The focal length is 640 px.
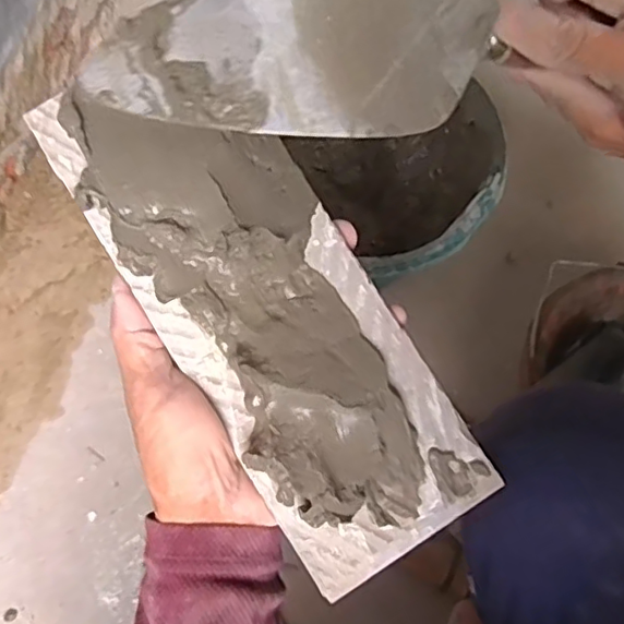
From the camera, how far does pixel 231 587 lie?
0.891ft

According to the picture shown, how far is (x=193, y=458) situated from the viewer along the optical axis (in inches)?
10.37

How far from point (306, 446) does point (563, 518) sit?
4.56 inches

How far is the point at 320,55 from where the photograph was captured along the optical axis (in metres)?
0.284

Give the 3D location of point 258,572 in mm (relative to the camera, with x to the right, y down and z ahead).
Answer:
(-26, 117, 282)

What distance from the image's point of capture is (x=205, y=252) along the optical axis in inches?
11.07

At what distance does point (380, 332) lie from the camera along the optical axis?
11.65 inches

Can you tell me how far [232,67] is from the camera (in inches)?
11.22

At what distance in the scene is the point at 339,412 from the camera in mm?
276

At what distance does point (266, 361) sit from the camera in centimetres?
27.7

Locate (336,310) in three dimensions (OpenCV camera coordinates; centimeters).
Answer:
(0.9, 0.0, 29.2)

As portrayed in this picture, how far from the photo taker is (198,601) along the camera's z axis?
26.8cm

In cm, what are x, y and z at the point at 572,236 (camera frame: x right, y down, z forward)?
(31.3, -8.9, 81.4)
